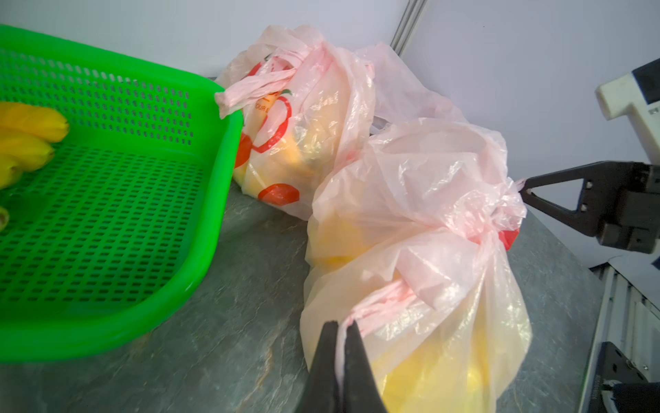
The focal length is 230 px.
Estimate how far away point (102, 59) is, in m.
0.24
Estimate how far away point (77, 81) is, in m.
0.25
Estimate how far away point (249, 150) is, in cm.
25.9
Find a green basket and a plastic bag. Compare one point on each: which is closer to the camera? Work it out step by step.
Green basket: pixel (108, 238), depth: about 23.7 cm
Plastic bag: pixel (299, 83), depth: about 26.9 cm
Compare the depths: 23.7 < 26.9
Closer to the camera: green basket
